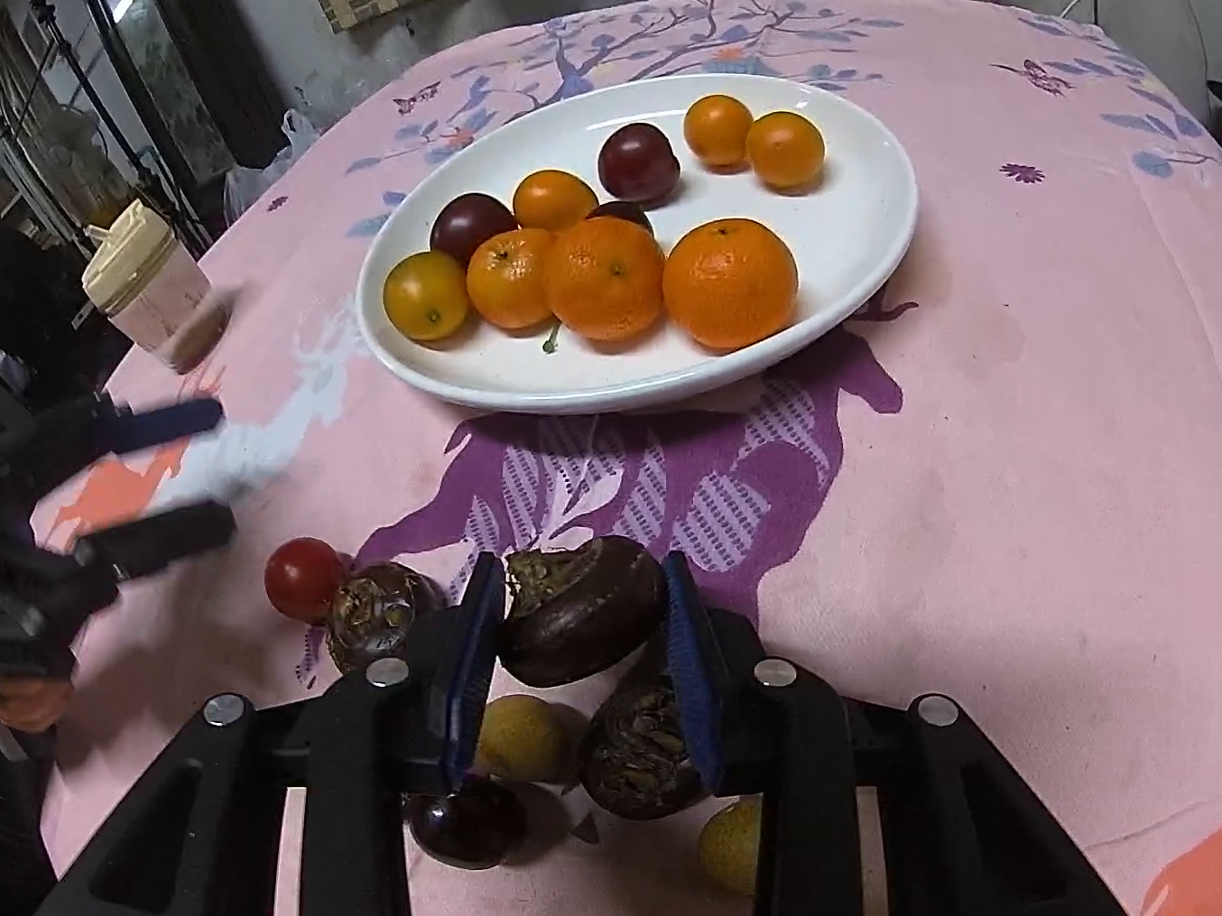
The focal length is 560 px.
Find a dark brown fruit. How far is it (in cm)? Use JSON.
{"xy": [580, 608], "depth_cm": 10.4}
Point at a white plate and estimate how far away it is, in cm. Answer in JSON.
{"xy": [869, 265], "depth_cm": 16.0}
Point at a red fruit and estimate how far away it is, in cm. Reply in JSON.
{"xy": [302, 578], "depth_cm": 16.7}
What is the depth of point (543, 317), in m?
0.212
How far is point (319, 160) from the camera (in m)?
0.500
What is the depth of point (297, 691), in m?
0.163
